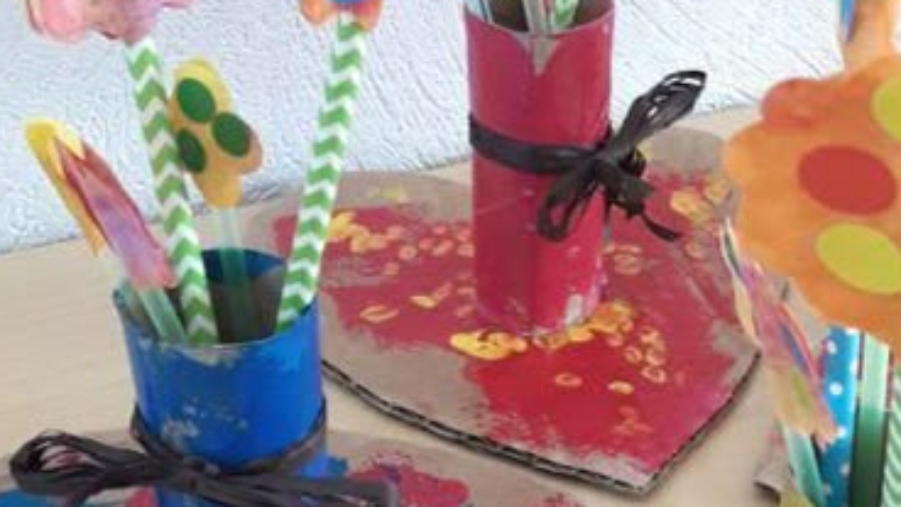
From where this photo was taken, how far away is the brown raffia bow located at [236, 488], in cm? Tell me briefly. 67.4 cm or so.
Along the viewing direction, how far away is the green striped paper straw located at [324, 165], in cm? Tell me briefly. Around 68.2 cm.
